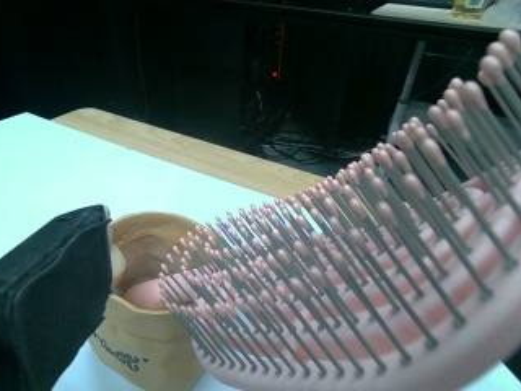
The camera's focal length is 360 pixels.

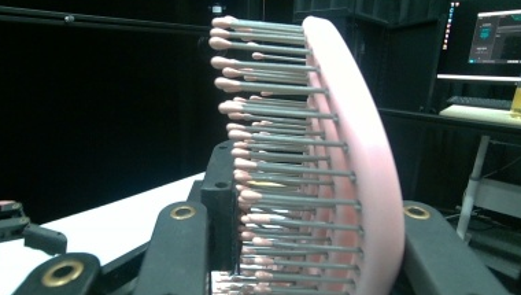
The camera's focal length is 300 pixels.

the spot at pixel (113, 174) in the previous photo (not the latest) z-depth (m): 0.4
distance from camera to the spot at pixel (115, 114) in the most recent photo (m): 1.2
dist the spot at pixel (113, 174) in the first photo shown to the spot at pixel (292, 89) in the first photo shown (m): 1.6
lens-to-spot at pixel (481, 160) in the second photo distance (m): 1.4
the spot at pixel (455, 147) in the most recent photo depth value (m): 1.5
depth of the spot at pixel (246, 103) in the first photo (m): 1.6
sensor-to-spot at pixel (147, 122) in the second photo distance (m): 1.3
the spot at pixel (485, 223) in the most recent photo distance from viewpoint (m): 1.8
